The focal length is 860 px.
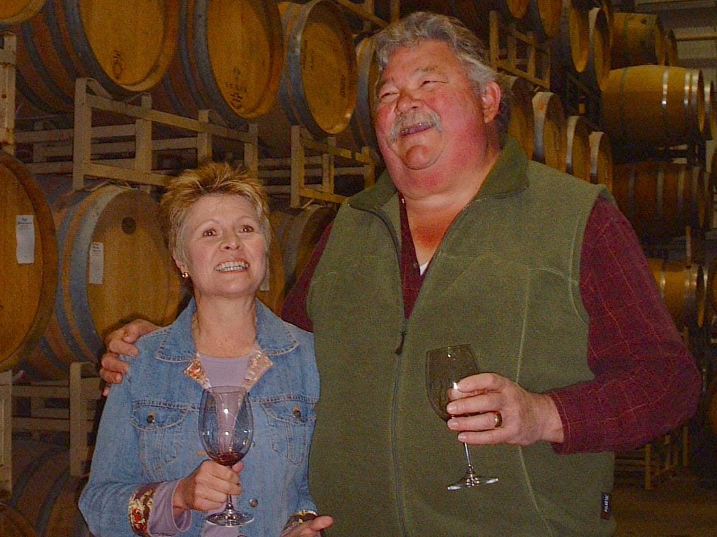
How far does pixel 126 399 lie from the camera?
80.9 inches

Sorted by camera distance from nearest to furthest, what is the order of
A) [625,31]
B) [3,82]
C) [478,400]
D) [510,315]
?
[478,400], [510,315], [3,82], [625,31]

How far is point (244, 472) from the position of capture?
2.05 m

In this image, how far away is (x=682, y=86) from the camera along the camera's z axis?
8.36 metres

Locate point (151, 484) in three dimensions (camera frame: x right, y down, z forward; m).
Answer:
(-0.47, 0.49, 1.96)

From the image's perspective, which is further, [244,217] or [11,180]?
[11,180]

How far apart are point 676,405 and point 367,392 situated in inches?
27.3

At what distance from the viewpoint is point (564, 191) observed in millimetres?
2023

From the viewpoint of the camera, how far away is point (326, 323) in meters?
2.21

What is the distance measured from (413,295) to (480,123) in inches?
18.6

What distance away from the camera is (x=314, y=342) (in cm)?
224

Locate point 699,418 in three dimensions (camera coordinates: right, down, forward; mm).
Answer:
(3550, 1562, 8922)

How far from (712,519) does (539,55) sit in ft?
13.1

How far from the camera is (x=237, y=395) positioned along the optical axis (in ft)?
5.97

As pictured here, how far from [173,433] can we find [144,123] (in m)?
1.87

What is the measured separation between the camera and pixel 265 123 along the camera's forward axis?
445 centimetres

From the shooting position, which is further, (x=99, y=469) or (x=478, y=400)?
(x=99, y=469)

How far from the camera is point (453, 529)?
193 cm

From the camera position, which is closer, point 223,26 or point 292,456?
point 292,456

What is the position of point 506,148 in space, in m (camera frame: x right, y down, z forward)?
(0.38, -0.31, 2.18)

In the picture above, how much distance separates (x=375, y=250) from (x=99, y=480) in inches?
33.8

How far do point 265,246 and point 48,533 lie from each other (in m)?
1.92

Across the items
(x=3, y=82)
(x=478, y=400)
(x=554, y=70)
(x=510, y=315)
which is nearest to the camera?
(x=478, y=400)
